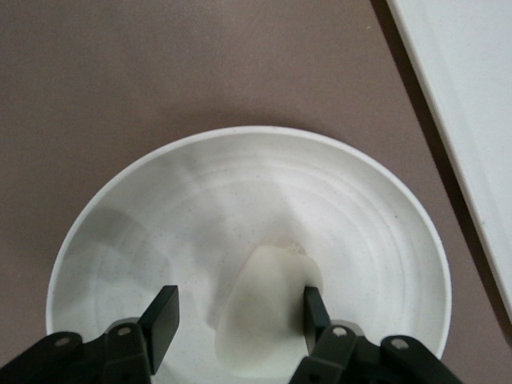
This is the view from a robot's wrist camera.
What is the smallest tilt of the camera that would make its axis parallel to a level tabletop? around 78 degrees
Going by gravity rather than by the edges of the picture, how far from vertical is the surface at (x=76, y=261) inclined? around 39 degrees
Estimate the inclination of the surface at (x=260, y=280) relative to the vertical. around 59 degrees
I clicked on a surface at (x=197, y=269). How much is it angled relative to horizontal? around 1 degree
